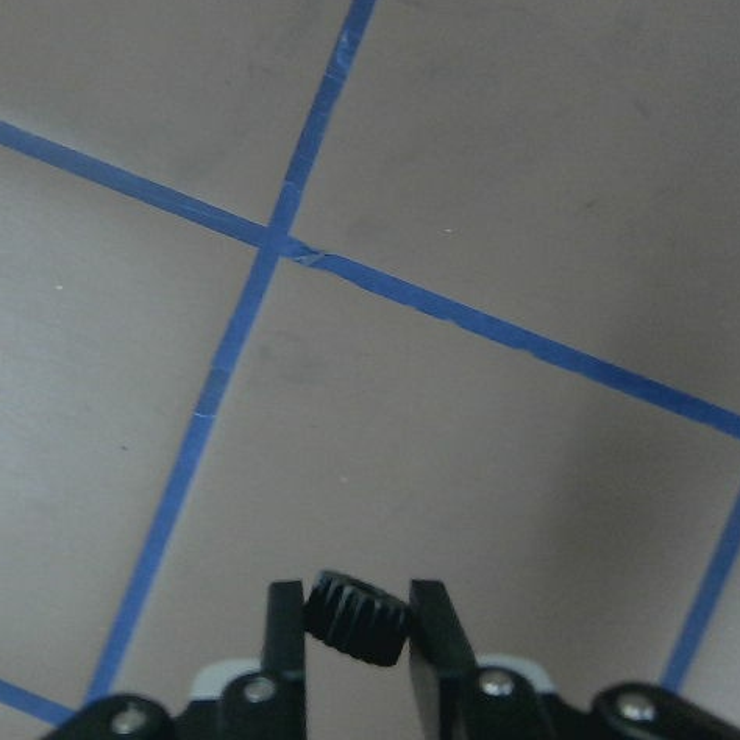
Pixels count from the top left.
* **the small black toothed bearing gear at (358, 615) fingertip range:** 0.6 in
